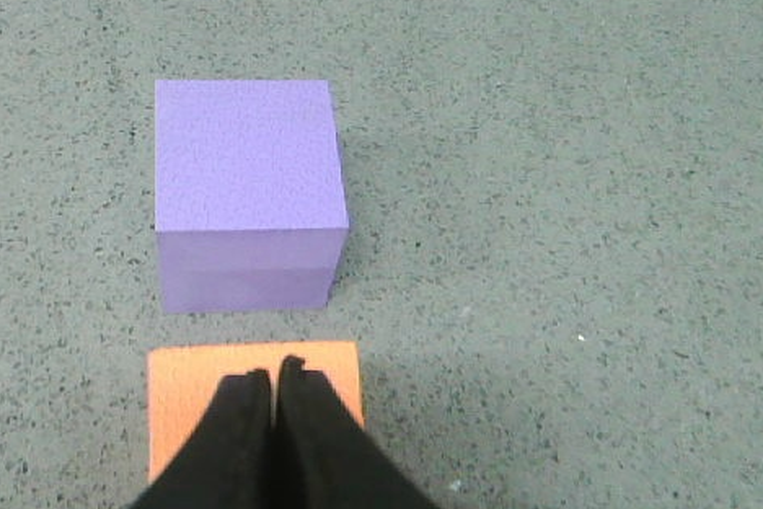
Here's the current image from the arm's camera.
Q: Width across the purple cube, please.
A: 2.3 in
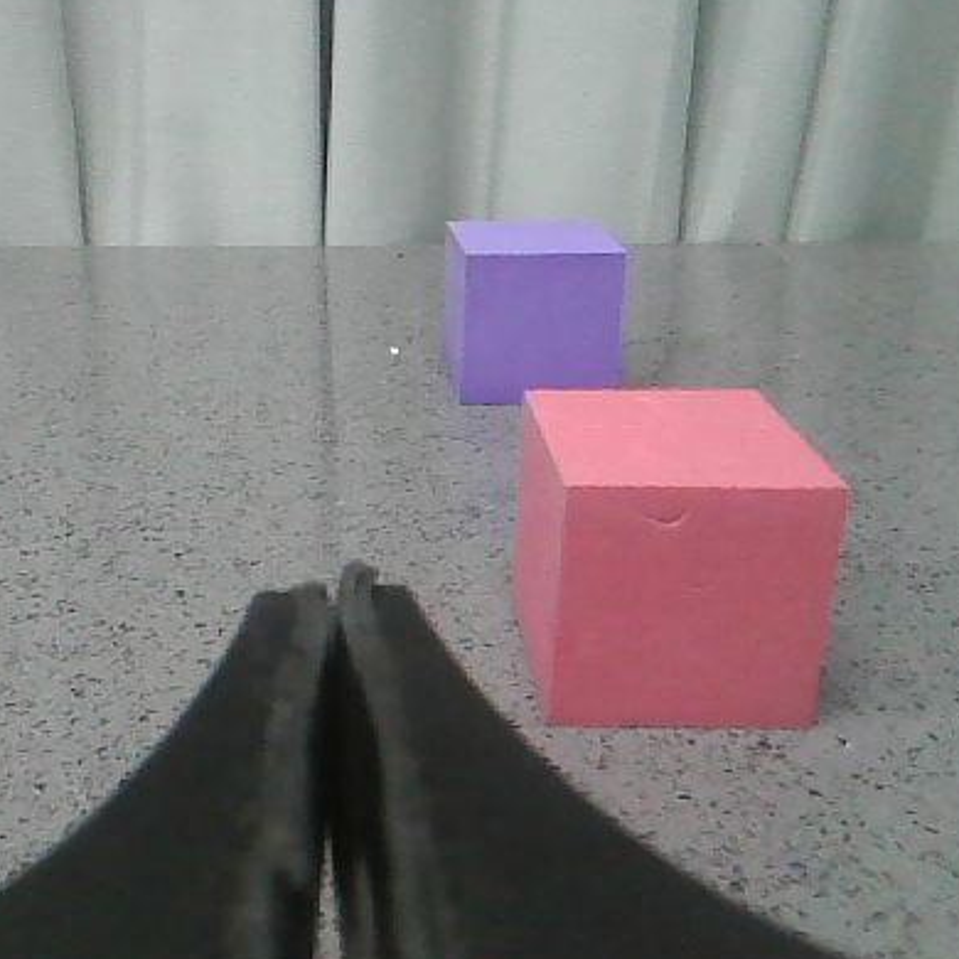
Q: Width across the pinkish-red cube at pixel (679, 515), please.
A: 3.0 in
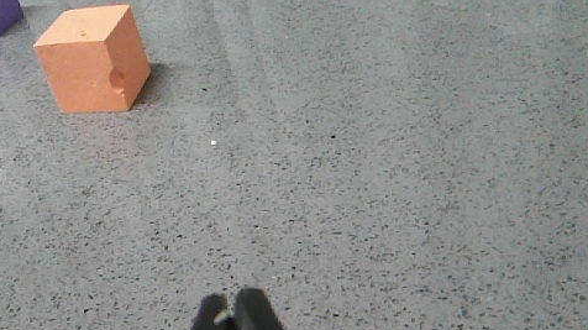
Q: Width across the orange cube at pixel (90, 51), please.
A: 3.1 in
